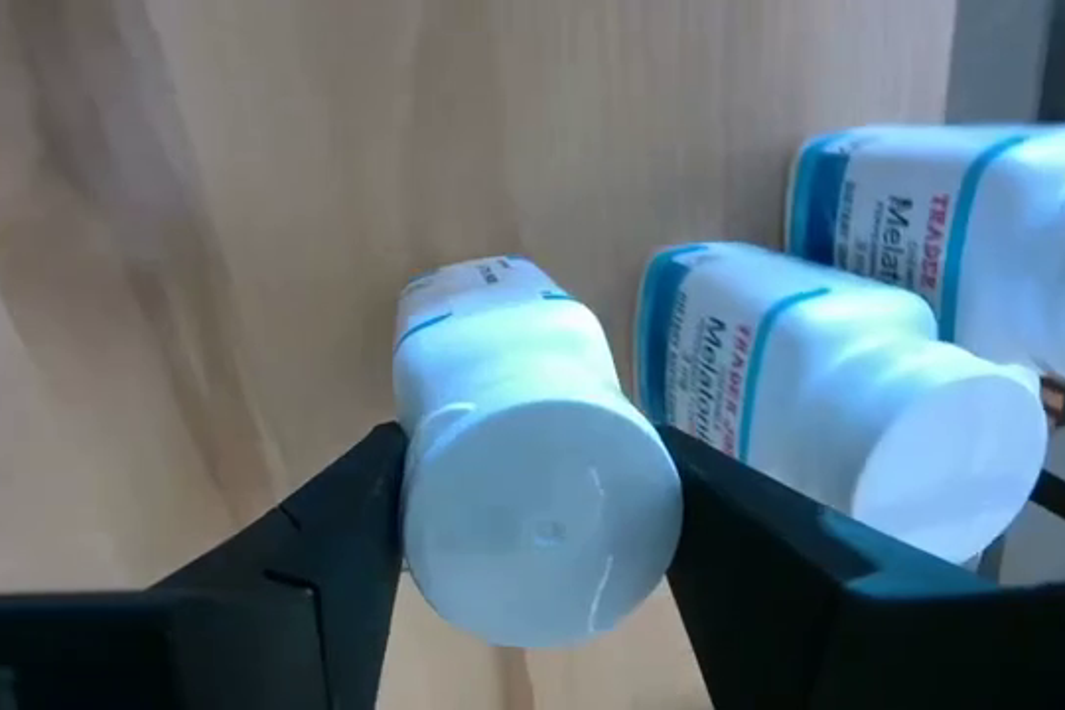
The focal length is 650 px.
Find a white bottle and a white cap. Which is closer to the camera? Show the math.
White bottle: pixel (795, 367), depth ≈ 11.6 cm
White cap: pixel (541, 482), depth ≈ 8.7 cm
Depths: 8.7 < 11.6
Closer: white cap
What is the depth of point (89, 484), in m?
0.208
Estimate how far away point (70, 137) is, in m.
0.175
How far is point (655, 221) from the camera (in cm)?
17.2
